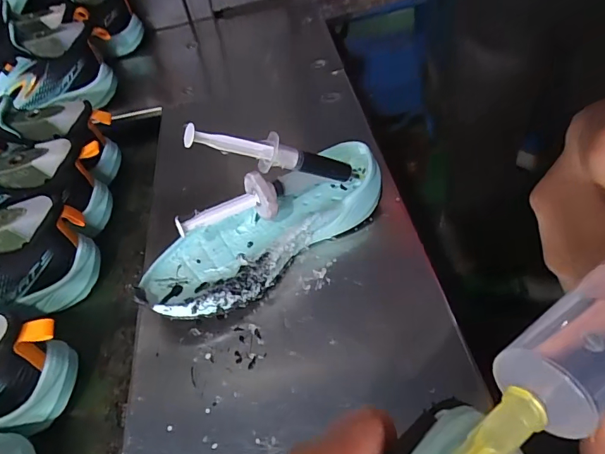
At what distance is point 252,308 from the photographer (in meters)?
0.327

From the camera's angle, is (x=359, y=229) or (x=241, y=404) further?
(x=359, y=229)

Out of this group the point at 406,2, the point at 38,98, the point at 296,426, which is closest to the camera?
the point at 296,426

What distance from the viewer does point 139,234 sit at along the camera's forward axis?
45.3 centimetres

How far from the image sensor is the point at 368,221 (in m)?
0.378

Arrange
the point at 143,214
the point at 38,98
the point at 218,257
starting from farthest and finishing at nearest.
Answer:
1. the point at 38,98
2. the point at 143,214
3. the point at 218,257

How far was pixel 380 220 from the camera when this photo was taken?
0.385 meters

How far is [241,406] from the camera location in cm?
28.3

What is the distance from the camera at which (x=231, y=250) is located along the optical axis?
0.353 meters

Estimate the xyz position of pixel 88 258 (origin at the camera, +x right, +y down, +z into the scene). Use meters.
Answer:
(-0.199, 0.030, 0.385)

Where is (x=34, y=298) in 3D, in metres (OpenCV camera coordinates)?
(-0.238, 0.063, 0.364)

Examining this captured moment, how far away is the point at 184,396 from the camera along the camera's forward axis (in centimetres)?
29.2

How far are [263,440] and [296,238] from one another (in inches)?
5.68

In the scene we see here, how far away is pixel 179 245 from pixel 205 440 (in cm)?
15.4

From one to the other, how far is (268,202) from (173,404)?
0.528 ft

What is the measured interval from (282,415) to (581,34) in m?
0.690

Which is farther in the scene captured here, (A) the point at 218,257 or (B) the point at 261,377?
(A) the point at 218,257

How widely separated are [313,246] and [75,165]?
0.823ft

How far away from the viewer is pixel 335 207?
14.15 inches

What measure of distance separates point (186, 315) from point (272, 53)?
580 mm

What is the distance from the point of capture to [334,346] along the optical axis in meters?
0.306

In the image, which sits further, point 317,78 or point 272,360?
point 317,78

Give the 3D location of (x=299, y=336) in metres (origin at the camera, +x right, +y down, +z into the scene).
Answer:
(-0.003, 0.080, 0.313)
